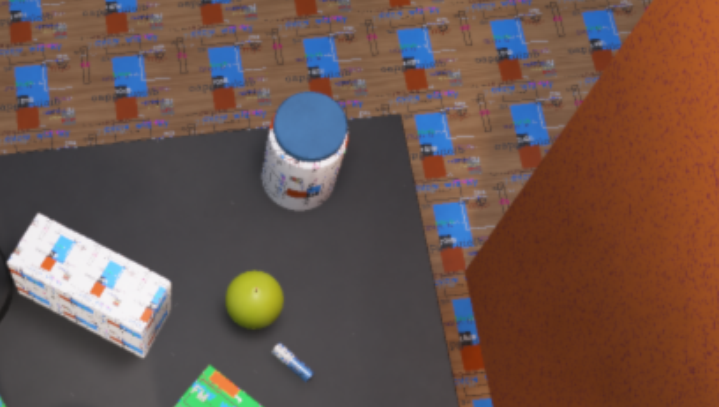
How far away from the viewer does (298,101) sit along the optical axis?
1.230 metres

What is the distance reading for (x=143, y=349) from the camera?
3.976 ft

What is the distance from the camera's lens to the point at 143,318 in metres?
1.154

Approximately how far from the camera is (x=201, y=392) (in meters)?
1.076

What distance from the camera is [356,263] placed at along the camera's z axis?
1.319 m

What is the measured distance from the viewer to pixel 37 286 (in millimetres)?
1182

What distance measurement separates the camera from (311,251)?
131.7 centimetres

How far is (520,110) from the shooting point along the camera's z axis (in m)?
2.201
